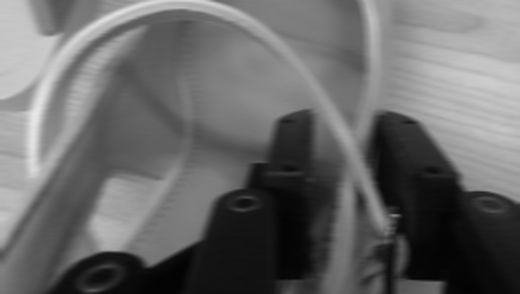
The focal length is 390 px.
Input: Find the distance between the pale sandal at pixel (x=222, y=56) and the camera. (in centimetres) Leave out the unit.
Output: 13.6
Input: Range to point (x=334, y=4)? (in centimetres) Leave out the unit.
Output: 13.7
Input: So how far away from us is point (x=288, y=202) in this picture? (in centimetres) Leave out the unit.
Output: 7.6
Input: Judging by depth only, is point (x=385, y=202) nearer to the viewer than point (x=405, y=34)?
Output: yes
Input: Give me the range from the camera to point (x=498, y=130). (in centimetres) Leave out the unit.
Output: 13.2
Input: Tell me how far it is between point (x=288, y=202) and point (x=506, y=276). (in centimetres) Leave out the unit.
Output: 3.9
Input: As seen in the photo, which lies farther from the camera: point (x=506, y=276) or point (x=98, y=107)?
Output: point (x=98, y=107)
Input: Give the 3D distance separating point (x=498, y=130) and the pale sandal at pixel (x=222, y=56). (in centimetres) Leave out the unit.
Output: 10.4
